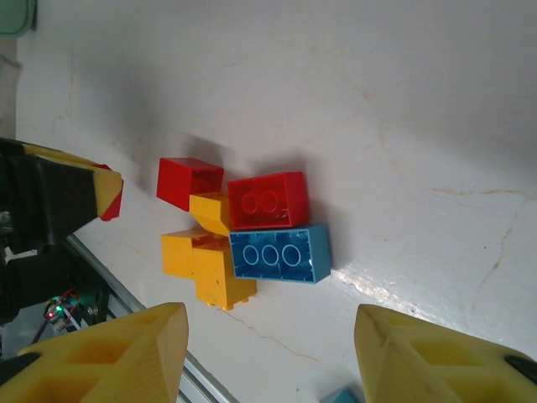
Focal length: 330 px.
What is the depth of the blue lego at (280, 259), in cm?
20.2
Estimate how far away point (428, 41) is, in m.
0.159
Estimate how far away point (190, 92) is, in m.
0.268
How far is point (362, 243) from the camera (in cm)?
19.0
